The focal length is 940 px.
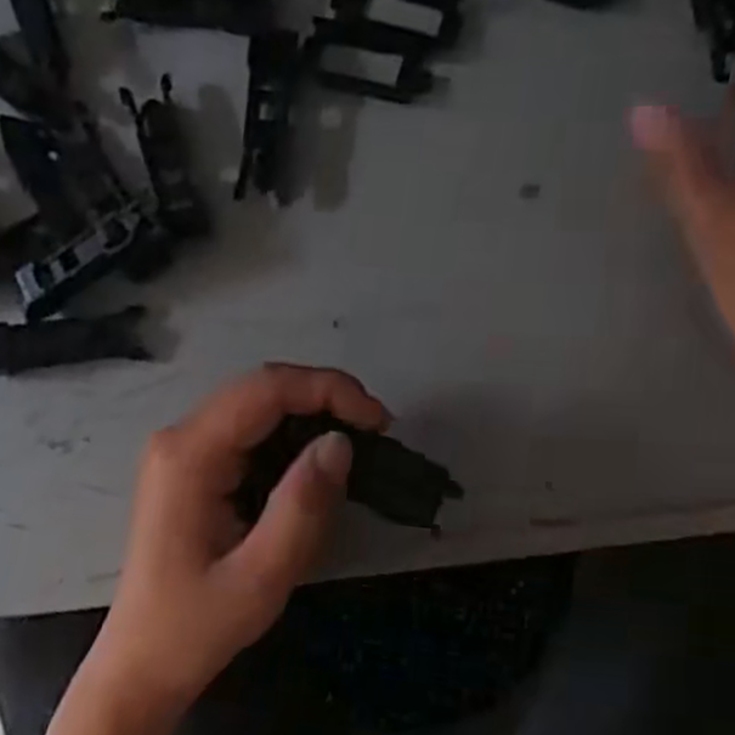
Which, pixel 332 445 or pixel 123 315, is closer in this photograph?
pixel 332 445

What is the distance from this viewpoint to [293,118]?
0.369 m

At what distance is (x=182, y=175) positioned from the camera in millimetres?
363

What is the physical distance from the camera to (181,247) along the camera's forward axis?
0.359 meters

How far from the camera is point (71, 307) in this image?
1.147 feet

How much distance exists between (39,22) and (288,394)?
0.200 meters

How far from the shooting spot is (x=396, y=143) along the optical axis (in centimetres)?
37.1

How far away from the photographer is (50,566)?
34.9cm

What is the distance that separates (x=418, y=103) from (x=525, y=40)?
4.8 cm

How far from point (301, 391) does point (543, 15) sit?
191mm

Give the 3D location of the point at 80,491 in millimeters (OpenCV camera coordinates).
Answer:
(-111, 48, 353)

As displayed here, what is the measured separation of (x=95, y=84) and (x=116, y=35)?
0.022 m

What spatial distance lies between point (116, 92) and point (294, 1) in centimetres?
7.9

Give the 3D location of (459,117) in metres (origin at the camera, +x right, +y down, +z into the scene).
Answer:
(0.035, -0.097, 0.374)

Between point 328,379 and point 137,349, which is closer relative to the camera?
point 328,379

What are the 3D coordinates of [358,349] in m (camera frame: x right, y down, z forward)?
(-0.004, -0.007, 0.359)

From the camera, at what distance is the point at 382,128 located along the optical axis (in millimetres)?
371

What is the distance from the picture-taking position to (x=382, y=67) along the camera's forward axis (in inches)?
14.73

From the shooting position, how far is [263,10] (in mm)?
372

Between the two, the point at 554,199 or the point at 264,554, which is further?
the point at 554,199
